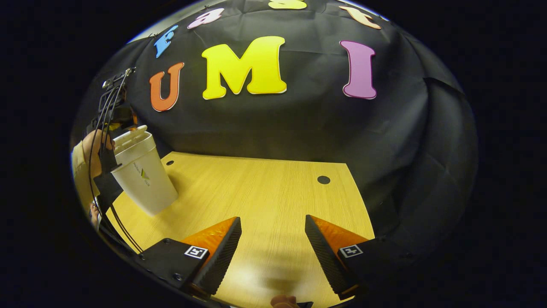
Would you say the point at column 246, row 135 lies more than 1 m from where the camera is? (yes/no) No
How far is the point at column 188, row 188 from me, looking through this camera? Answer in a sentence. In camera coordinates, the point at column 188, row 188 has a depth of 0.467 m.
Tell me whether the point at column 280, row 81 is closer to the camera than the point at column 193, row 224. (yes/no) No
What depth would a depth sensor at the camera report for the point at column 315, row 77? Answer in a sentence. The z-distance from the camera to the point at column 315, row 77 is 0.379 m.
